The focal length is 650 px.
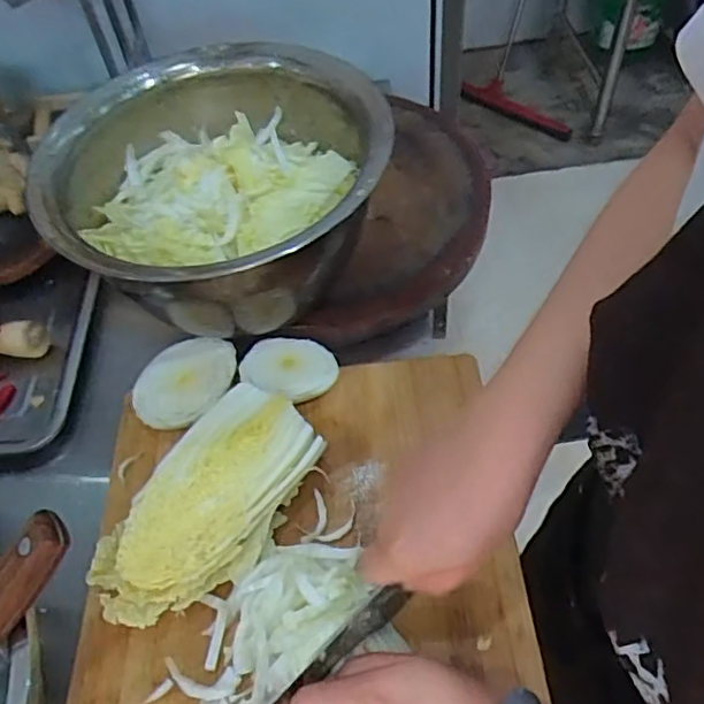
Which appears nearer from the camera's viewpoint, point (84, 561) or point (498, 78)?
point (84, 561)

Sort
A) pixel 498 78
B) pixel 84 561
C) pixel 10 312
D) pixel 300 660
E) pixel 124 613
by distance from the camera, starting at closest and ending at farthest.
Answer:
pixel 300 660 → pixel 124 613 → pixel 84 561 → pixel 10 312 → pixel 498 78

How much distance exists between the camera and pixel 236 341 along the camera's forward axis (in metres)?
0.584

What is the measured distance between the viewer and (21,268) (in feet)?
2.331

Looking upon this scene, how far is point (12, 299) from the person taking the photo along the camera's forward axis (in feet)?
2.391

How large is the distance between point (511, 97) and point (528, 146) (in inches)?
9.42

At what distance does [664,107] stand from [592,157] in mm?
435

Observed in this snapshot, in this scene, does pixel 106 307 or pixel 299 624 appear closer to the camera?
pixel 299 624

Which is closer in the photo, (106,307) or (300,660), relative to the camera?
(300,660)

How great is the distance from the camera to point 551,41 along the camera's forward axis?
99.10 inches

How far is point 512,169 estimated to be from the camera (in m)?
2.079

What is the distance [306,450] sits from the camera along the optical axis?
49.6cm

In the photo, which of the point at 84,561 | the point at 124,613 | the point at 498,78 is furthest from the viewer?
the point at 498,78

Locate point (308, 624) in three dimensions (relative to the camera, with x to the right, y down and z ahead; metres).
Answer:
(-0.027, 0.173, 0.415)

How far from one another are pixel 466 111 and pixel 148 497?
191.7 centimetres

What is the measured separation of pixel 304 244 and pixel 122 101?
0.928 ft

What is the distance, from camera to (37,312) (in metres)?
0.749

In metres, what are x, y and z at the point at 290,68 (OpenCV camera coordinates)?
(-0.057, -0.264, 0.608)

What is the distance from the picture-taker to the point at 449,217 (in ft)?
2.203

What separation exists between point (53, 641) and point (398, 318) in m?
0.416

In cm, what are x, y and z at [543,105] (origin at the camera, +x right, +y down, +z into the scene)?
(66.8, -86.1, 227.8)

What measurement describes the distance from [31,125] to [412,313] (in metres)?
0.569

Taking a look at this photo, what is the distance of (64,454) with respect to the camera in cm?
62.2
